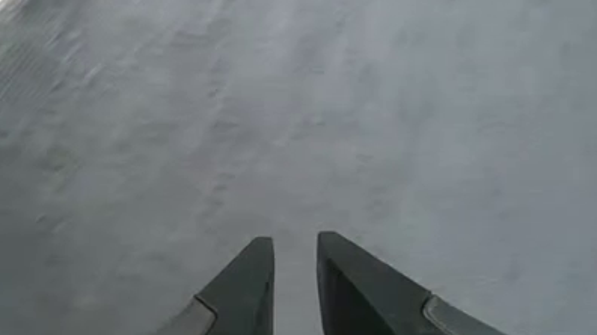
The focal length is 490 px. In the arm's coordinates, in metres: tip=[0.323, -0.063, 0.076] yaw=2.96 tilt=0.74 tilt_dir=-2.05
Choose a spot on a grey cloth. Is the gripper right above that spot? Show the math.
Grey cloth: at (376, 76)
Going straight down, the gripper lands at: (228, 296)
Gap right in the image ≈ 0.069 m
Gap up in the image ≈ 0.102 m
Image right, in the arm's axes = (cos(yaw), sin(yaw)) = (cos(2.96), sin(2.96)) = (-0.984, 0.181)
Image up, in the arm's axes = (-sin(yaw), cos(yaw)) = (-0.181, -0.984)
Move = gap right × image right + gap up × image up = 0.069 × (-0.984, 0.181) + 0.102 × (-0.181, -0.984) = (-0.086, -0.088) m
Target = tip + move = (0.323, -0.063) + (-0.086, -0.088) = (0.237, -0.151) m
Length of the move = √((-0.086)² + (-0.088)²) = 0.123 m
Lined up (within 0.02 m)? 0.123 ≥ 0.02, so no
